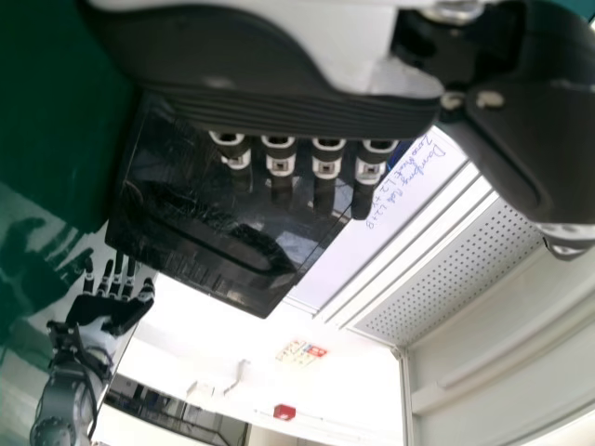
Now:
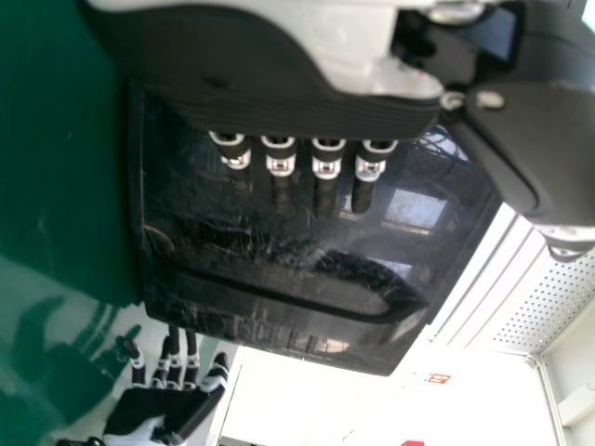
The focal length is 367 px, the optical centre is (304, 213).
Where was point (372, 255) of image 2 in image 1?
[267, 233]
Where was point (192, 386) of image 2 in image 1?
[128, 298]
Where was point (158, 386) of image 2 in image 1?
[102, 295]
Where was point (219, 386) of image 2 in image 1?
[151, 298]
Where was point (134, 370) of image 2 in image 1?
[86, 281]
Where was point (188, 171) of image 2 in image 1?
[166, 155]
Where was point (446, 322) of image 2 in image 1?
[329, 302]
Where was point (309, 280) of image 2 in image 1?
[225, 239]
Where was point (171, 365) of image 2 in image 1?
[113, 282]
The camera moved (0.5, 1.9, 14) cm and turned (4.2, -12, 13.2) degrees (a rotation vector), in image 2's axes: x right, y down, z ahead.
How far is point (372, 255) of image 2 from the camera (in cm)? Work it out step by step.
Same point in image 1: (267, 233)
Lens distortion: small
Corrected for the turn = (267, 233) rotated by (-4.2, 12, -13.2) degrees = (352, 259)
Shift in x = 352 - 372 = -20 px
Pixels from centre = 352 - 304 = 48 px
Depth = (focal length · move right - pixels from centre · move ahead) / shift = (367 · 0.5 - 48 · 14) / (-20) = (183.5 - 672) / (-20) = -488.5 / (-20) = 24.4 cm
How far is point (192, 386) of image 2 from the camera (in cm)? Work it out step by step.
Same point in image 1: (128, 298)
Lens distortion: too large to triangulate
Depth by eye ≈ 30.2 cm
